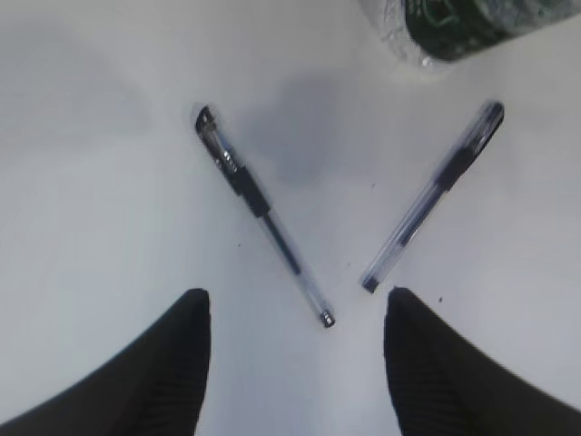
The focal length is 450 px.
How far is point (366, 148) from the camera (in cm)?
28.4
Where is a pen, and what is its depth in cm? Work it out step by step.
Pixel: (478, 133)
Opposite edges: (364, 288), (501, 103)
Size in the image = sqrt((501 - 364)^2 + (288 - 103)^2) = 230 px
Actual size ≈ 15.4 cm
Distance from the camera = focal length * actual size / size in the image = 450 * 15.4 / 230 = 30.1 cm
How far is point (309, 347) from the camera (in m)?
0.284
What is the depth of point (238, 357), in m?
0.272
